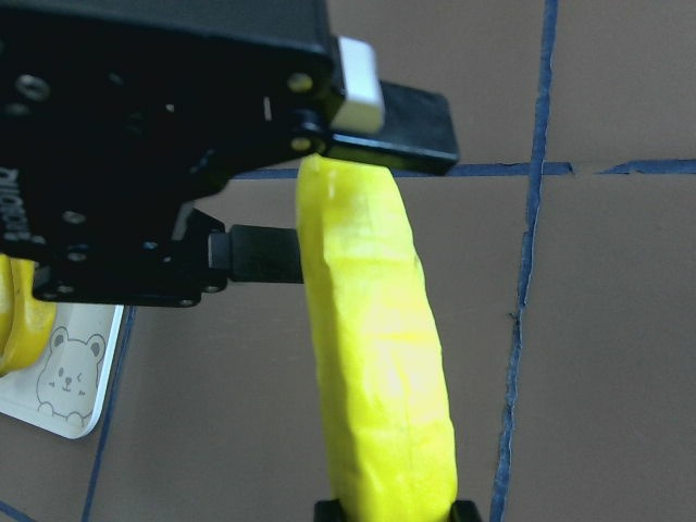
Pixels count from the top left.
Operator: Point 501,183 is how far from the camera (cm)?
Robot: Point 501,183 sits 38.1cm from the camera.
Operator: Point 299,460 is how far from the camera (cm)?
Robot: Point 299,460 sits 41.1cm from the camera.
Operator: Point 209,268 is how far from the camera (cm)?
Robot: Point 209,268 sits 18.2cm from the camera.
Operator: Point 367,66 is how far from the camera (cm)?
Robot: Point 367,66 sits 11.0cm from the camera.
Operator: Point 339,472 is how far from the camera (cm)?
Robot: Point 339,472 sits 13.1cm from the camera.
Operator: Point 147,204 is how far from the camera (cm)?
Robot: Point 147,204 sits 12.7cm from the camera.
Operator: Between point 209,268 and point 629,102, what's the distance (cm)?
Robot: The direct distance between point 209,268 and point 629,102 works out to 31.9cm.
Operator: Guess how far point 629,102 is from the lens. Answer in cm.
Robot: The depth of point 629,102 is 35.0cm.
